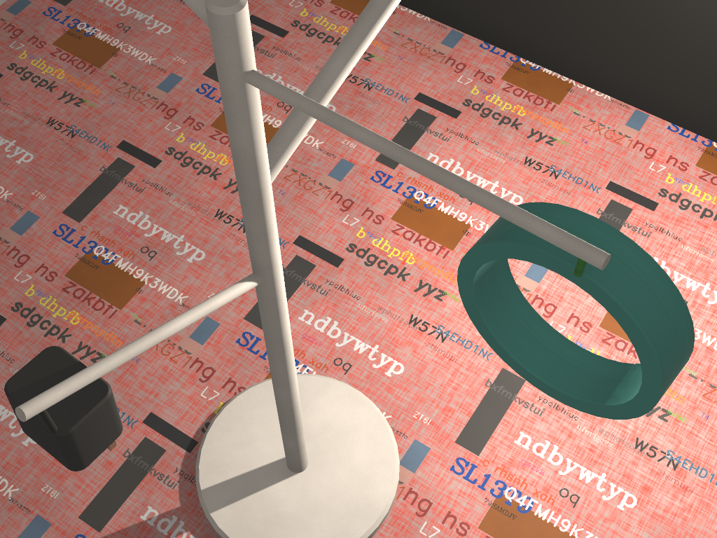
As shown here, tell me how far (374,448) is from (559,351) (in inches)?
13.75

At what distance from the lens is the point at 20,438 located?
0.770m

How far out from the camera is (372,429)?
756 mm

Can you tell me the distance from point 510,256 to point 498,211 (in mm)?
26

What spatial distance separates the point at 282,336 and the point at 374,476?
0.210m

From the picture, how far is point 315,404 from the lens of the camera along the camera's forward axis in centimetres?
76.8

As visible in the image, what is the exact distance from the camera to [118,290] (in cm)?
84.4

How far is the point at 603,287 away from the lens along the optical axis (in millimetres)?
341

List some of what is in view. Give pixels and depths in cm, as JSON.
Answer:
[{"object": "charger", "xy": [72, 416], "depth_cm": 44.0}]

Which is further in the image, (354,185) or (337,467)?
(354,185)

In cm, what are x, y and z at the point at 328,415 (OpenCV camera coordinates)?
(-2.3, 11.2, 76.3)

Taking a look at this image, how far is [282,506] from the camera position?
72.3cm

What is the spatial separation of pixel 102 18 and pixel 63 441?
0.693m

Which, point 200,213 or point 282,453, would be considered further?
point 200,213

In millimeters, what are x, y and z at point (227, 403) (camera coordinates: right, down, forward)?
(-101, 105, 770)

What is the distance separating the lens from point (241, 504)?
0.724 m

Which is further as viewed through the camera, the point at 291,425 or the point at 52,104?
the point at 52,104

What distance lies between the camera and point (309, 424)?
75.9 centimetres
